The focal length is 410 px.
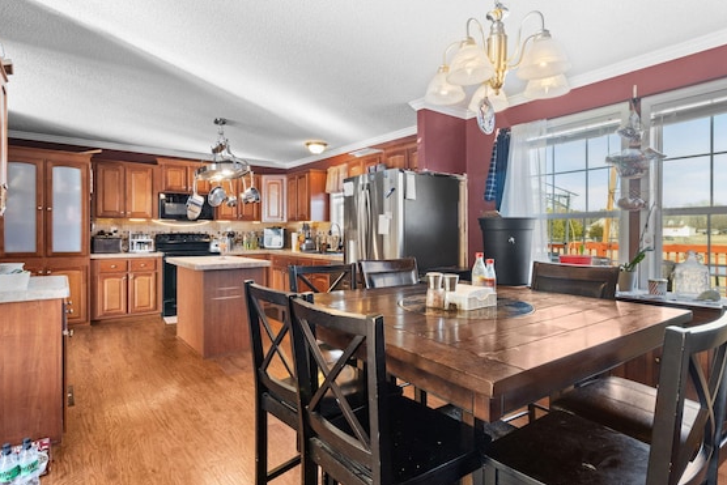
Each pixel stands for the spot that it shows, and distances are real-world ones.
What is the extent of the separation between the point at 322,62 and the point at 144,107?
2.19 metres

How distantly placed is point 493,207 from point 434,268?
0.79 metres

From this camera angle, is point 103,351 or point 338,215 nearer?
point 103,351

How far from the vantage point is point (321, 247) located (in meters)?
6.26

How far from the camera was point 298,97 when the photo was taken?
3.72m

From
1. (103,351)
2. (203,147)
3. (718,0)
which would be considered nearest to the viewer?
(718,0)

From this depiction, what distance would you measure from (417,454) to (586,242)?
2.73 m

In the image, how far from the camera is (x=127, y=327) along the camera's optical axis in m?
4.95

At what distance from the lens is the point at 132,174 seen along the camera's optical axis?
567cm

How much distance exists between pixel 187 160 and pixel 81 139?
4.25 feet

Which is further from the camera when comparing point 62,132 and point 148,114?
point 62,132

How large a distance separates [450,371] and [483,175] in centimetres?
320

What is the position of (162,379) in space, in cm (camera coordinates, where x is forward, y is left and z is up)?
(319, 155, -106)

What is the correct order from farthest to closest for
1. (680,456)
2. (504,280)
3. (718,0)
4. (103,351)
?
(103,351)
(504,280)
(718,0)
(680,456)

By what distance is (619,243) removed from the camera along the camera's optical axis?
3.00 meters

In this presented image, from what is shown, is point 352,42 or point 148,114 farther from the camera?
point 148,114

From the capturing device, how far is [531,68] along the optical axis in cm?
161

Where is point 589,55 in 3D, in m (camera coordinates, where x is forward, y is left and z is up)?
(2.79, -1.54, 1.28)

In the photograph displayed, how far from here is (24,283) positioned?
2145 mm

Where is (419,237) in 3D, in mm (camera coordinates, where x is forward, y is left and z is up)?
(3678, -503, 47)

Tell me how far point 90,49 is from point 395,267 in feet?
8.36

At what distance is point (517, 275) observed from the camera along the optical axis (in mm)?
3211

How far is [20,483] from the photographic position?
183cm
